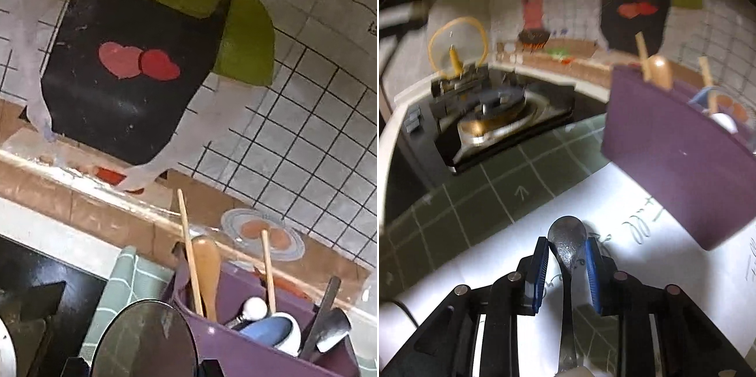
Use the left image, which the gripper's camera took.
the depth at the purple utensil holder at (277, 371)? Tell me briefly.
Maybe 29.3 centimeters.
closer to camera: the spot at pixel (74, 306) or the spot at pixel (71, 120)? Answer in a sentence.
It looks like the spot at pixel (74, 306) is nearer.
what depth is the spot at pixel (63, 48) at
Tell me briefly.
39.8 centimeters.
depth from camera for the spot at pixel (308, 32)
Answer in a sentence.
Its depth is about 38.3 centimeters.
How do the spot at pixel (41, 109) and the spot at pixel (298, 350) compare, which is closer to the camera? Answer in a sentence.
The spot at pixel (298, 350) is in front.
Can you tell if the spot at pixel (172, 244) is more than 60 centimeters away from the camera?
no
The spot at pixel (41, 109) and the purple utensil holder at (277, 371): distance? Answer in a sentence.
I'd say 36.0 centimeters.
